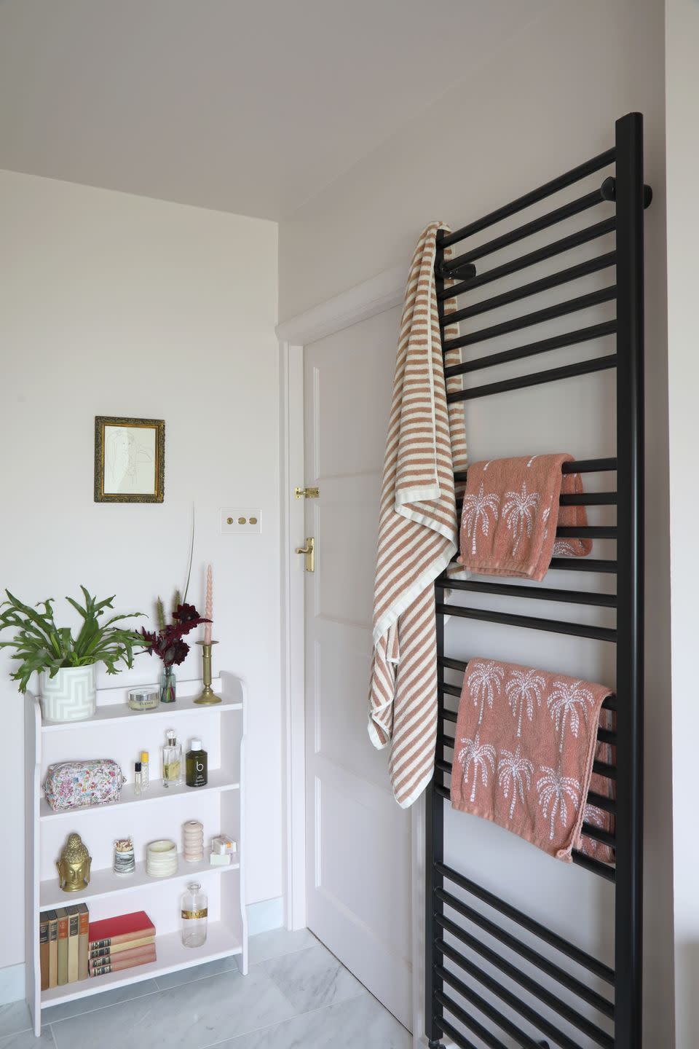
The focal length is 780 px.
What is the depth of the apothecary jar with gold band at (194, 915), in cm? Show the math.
Edge pixels: (193, 881), (193, 948)
Actual size: about 21.8 cm
Apparent size = 948 - 881 = 67 px
Depth = focal length * actual size / apparent size = 780 * 21.8 / 67 = 253.8 cm
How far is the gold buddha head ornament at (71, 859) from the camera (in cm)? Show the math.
Edge pixels: (73, 832), (73, 892)
Actual size: about 17.7 cm
Apparent size = 892 - 832 = 60 px
Depth = focal length * actual size / apparent size = 780 * 17.7 / 60 = 230.1 cm
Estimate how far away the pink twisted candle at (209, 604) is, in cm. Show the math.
Edge pixels: (209, 565), (208, 643)
Actual size: about 25.9 cm
Apparent size = sqrt((209 - 208)^2 + (643 - 565)^2) = 78 px
Depth = focal length * actual size / apparent size = 780 * 25.9 / 78 = 259.0 cm
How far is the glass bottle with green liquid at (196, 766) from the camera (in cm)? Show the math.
Edge pixels: (196, 739), (197, 788)
Actual size: about 15.7 cm
Apparent size = sqrt((197 - 196)^2 + (788 - 739)^2) = 49 px
Depth = focal length * actual size / apparent size = 780 * 15.7 / 49 = 249.9 cm
